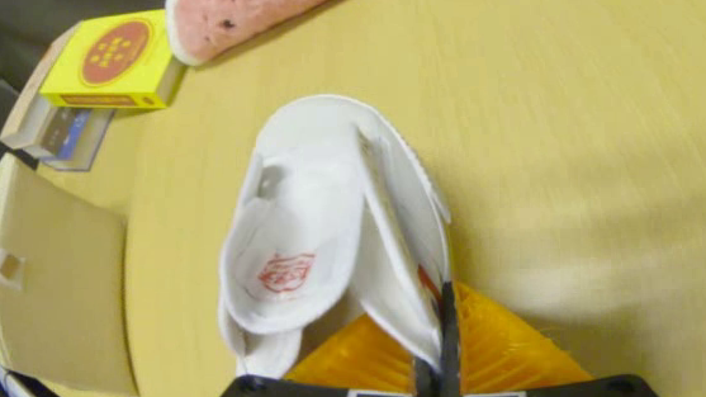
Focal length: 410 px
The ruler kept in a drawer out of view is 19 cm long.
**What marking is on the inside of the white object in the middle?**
A red printed logo.

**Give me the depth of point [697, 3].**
Approx. 22.0 cm.

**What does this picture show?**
A gripper with orange fingers is at a white shoe-like object on a pale wooden table, with a few boxes and a watermelon-slice item around it.

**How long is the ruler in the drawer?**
The ruler is 19 cm long.

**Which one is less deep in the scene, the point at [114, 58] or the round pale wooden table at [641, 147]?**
The round pale wooden table.

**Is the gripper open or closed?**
The gripper looks closed or nearly closed, with part of the white object between its fingers.

